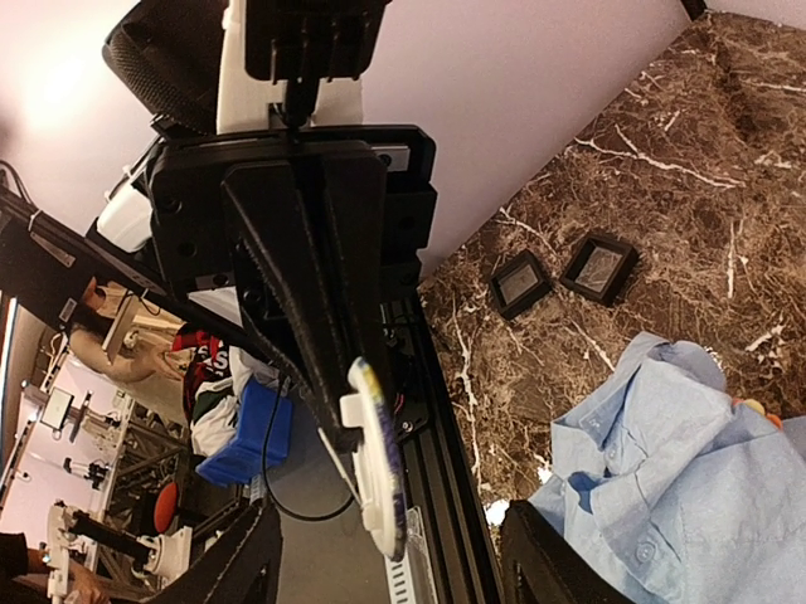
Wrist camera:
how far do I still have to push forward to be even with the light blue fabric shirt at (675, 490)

0.060 m

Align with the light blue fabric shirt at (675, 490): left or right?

right

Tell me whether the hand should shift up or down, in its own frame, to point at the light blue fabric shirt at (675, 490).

down

